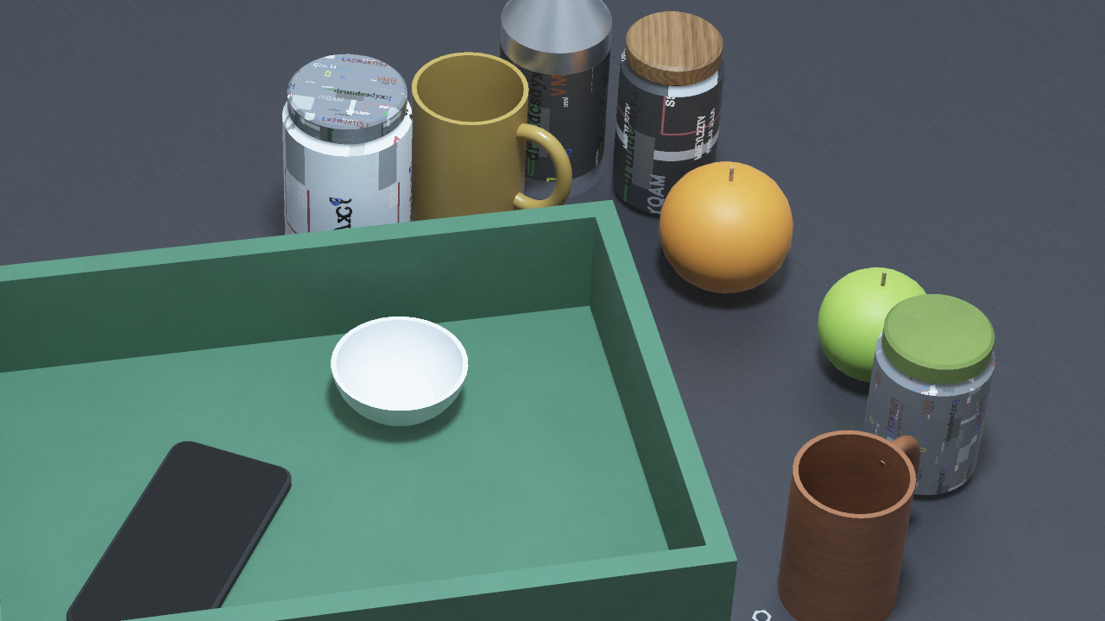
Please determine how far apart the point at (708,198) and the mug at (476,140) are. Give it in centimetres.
15 centimetres
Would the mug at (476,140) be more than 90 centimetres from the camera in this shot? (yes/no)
yes
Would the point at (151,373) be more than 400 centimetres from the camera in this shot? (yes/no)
no
